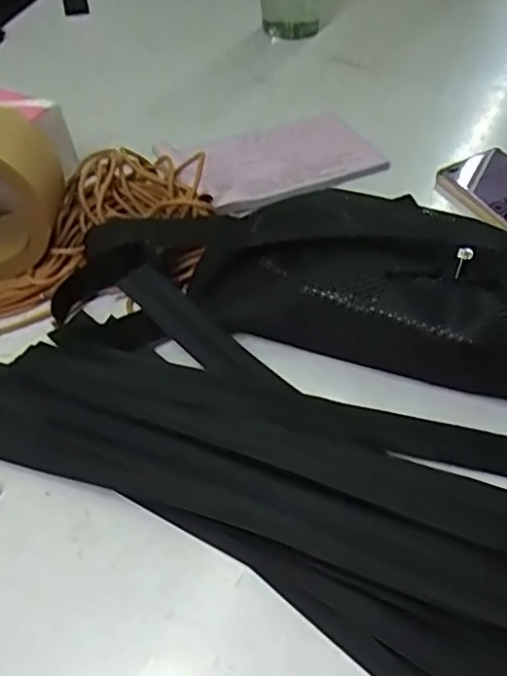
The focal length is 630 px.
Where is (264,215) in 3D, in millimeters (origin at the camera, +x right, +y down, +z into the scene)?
(9, -92, 480)

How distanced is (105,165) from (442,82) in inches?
15.11

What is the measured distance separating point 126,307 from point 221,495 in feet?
0.575

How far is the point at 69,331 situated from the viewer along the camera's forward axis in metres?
0.456

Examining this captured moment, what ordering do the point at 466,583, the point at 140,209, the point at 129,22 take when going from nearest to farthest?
1. the point at 466,583
2. the point at 140,209
3. the point at 129,22

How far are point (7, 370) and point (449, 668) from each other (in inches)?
12.76

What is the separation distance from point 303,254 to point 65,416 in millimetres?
182

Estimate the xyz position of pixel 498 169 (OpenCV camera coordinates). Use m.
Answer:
(0.220, -0.150, 0.548)

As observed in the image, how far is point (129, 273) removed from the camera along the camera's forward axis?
0.458 meters

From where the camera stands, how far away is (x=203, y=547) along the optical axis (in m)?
0.349

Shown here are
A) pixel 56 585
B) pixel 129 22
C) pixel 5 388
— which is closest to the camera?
pixel 56 585

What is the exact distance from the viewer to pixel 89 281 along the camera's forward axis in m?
0.456

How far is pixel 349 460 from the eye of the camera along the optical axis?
36.3 cm

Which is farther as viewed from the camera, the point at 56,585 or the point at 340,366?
the point at 340,366

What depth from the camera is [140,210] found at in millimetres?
531

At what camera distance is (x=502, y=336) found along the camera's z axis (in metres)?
0.370

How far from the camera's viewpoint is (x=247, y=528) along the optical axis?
0.338m

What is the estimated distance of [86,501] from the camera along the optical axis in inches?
14.71

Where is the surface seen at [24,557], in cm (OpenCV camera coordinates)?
(-12.4, 12.0, 35.5)

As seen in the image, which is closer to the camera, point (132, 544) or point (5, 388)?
point (132, 544)

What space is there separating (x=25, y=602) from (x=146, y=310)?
7.73 inches

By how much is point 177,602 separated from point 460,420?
202mm

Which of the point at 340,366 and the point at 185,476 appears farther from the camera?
the point at 340,366
